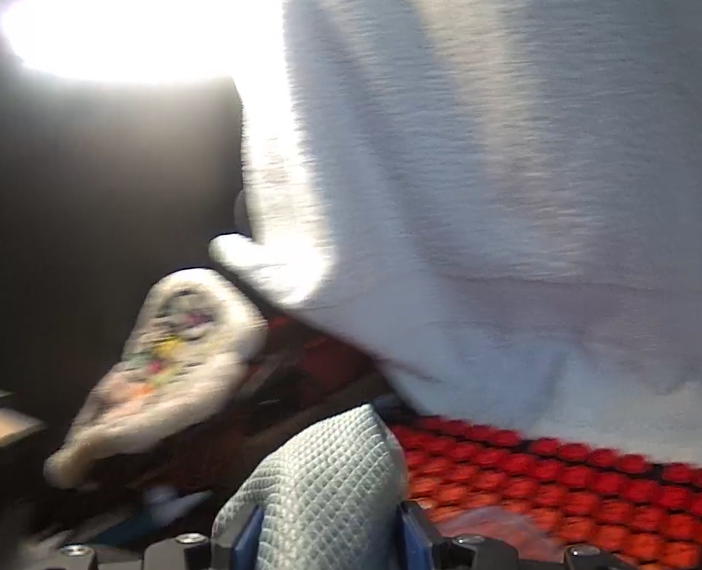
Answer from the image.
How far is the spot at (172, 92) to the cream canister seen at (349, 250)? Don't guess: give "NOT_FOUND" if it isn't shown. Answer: NOT_FOUND
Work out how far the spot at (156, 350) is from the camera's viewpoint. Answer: about 13.9 inches
